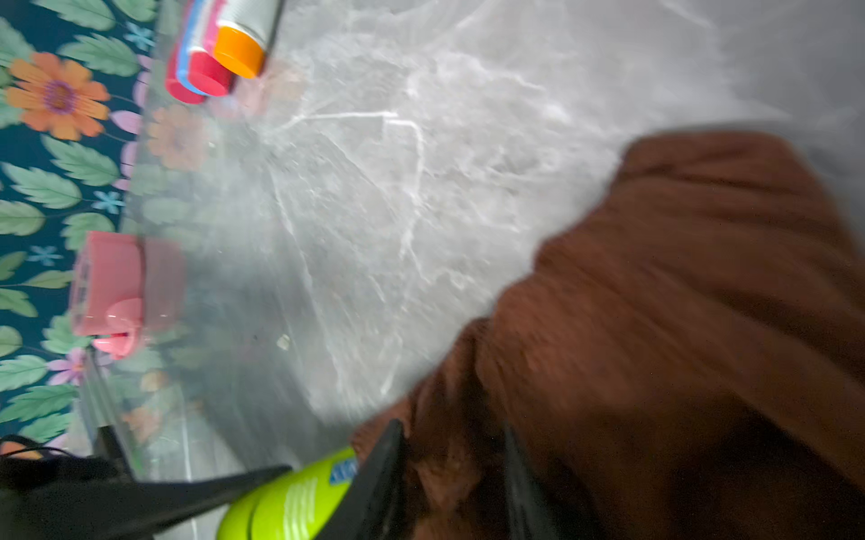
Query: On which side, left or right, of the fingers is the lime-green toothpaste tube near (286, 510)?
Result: To bring the tool in line with the lime-green toothpaste tube near (286, 510), nudge it left.
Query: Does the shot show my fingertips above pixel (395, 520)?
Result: Yes.
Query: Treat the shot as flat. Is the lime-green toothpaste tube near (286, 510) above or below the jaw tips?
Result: In the shot, the lime-green toothpaste tube near (286, 510) is below the jaw tips.
